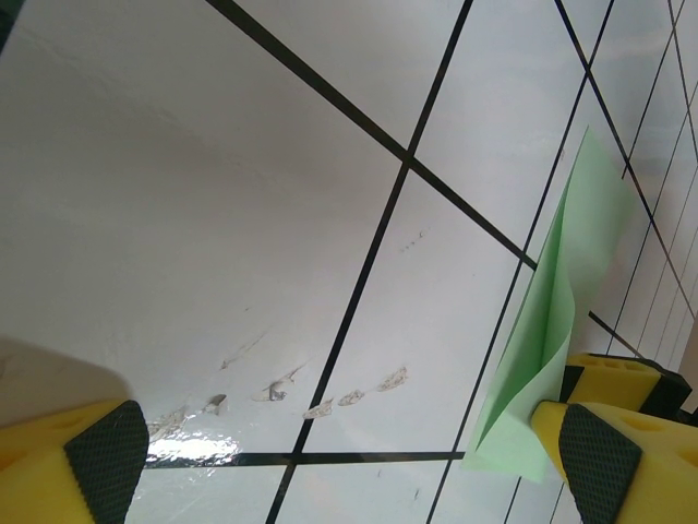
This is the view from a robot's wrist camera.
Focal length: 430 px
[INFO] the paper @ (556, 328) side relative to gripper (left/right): right
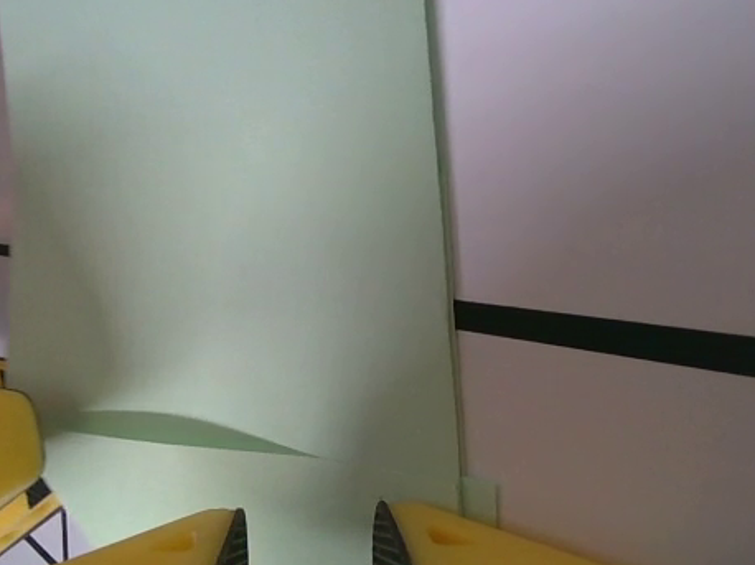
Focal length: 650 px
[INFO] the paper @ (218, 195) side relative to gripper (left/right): left
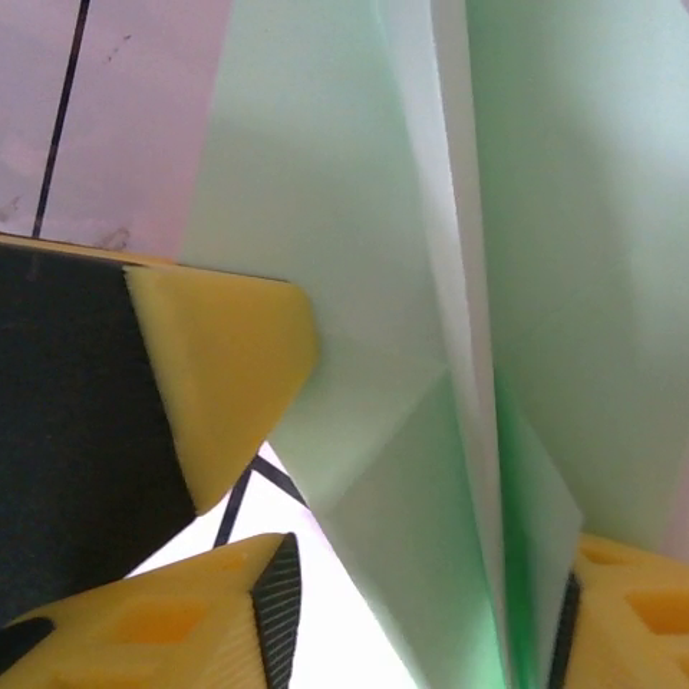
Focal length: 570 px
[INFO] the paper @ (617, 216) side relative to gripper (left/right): right
